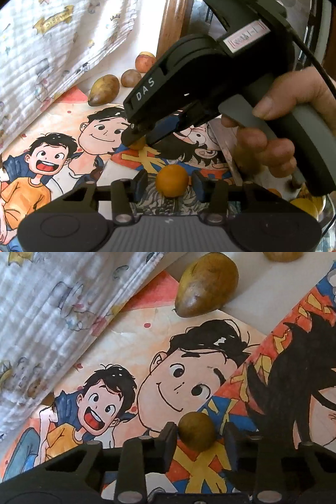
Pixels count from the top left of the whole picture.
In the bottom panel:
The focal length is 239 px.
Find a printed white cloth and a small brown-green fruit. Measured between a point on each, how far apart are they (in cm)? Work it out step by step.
Printed white cloth: at (38, 263), depth ≈ 14.5 cm
Small brown-green fruit: at (196, 431), depth ≈ 15.4 cm
Difference in the image plane ≈ 18.1 cm
Depth difference = 15.4 - 14.5 = 0.9 cm
Distance = √(difference in the image plane² + depth difference²) = √(18.1² + 0.9²) = 18.1 cm
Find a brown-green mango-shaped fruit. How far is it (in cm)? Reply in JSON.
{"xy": [207, 288], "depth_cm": 20.2}
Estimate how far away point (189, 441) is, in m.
0.16
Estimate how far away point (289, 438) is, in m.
0.15
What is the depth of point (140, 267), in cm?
21.6
